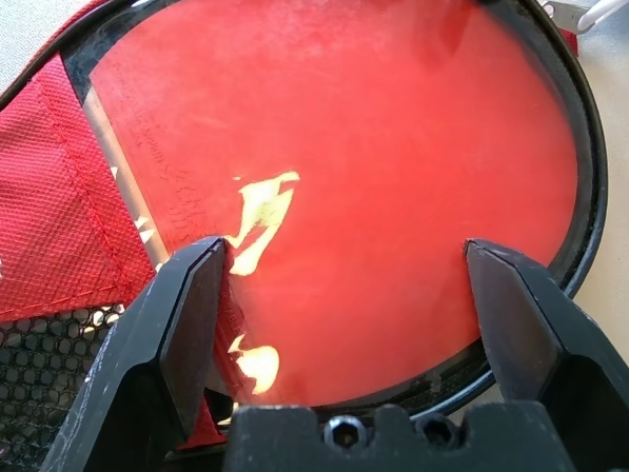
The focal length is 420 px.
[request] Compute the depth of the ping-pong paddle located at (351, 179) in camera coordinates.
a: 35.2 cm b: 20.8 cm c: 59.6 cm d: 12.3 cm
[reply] d
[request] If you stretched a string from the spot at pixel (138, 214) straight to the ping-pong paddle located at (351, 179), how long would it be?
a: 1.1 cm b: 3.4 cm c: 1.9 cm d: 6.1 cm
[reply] d
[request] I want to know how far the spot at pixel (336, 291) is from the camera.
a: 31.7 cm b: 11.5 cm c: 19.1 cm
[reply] b
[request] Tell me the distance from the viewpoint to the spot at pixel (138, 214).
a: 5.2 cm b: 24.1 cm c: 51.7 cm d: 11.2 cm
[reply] d
